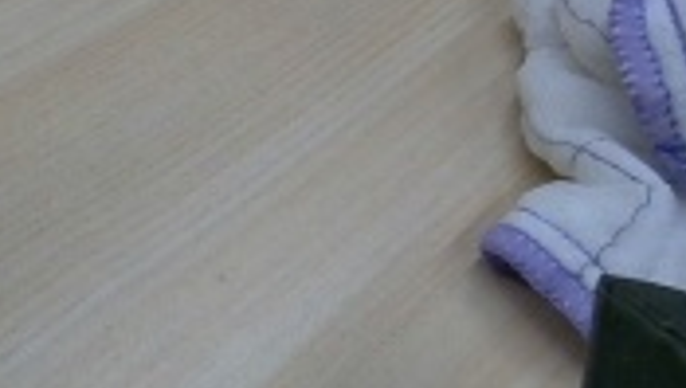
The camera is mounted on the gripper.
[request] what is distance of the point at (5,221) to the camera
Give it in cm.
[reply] 14.7 centimetres
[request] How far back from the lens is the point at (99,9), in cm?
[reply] 18.7 centimetres
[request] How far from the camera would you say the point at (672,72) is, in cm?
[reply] 16.7 centimetres
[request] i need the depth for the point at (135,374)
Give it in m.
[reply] 0.135 metres
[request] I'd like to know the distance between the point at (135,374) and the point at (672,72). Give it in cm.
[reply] 11.0 centimetres
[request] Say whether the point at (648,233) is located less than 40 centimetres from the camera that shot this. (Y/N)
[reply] Y
